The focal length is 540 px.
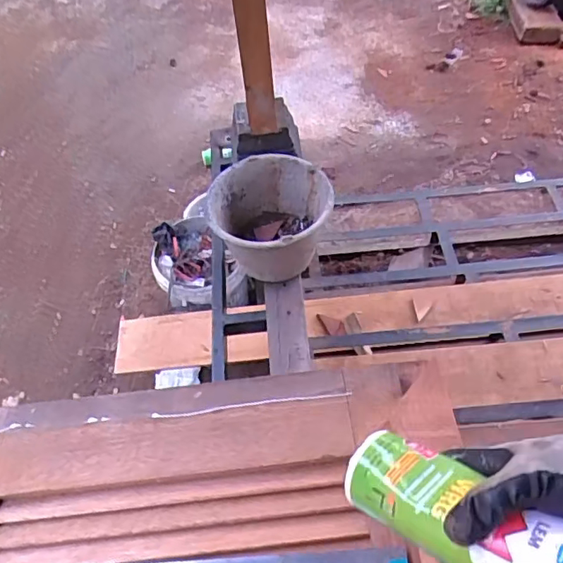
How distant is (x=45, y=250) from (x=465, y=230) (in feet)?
5.187

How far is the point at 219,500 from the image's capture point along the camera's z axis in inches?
21.60

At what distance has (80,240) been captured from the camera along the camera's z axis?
204.0 cm

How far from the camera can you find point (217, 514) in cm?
54.1

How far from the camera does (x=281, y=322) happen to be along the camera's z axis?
1.229 m

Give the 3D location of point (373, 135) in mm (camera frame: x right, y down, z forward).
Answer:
(411, -650, 2414)

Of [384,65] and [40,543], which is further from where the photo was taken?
[384,65]

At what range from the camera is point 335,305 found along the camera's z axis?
1648mm

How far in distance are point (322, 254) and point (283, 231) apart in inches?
29.21

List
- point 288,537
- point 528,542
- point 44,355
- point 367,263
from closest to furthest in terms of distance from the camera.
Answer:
point 528,542
point 288,537
point 44,355
point 367,263

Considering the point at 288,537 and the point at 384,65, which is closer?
the point at 288,537

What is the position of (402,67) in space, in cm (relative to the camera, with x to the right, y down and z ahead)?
(58.5, -103.5, 261.7)

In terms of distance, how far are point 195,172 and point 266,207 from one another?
0.928 metres

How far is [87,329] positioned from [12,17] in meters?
1.413

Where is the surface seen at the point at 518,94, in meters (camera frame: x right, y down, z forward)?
(1.136, -0.896, 2.599)

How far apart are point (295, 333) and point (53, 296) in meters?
1.120

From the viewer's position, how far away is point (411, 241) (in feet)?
6.844

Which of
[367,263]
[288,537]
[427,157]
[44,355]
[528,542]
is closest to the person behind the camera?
[528,542]

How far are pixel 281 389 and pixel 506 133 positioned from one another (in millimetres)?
2268

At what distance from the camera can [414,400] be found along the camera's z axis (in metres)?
0.569

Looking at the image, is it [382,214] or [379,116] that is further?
[379,116]

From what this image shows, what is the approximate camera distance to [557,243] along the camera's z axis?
2120mm

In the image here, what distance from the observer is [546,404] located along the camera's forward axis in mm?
1217
